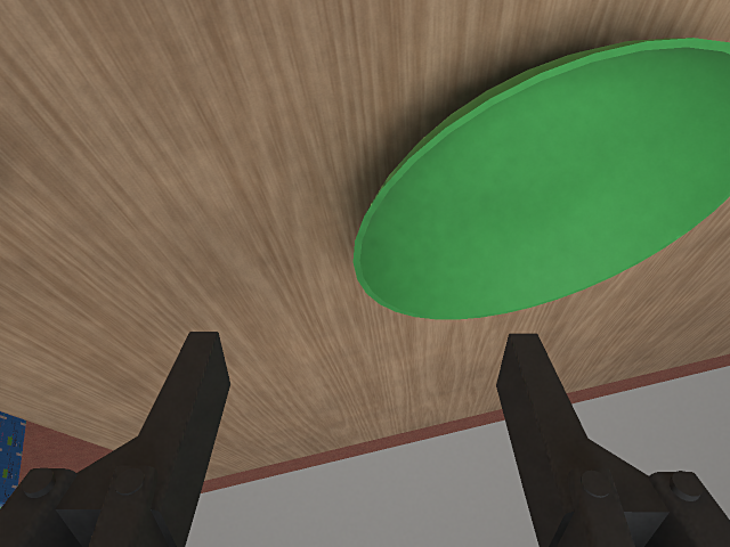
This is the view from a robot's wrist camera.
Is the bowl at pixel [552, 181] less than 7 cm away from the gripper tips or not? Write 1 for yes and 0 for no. 0
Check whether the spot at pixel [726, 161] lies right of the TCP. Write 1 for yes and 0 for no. 1
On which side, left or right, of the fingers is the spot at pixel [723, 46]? right
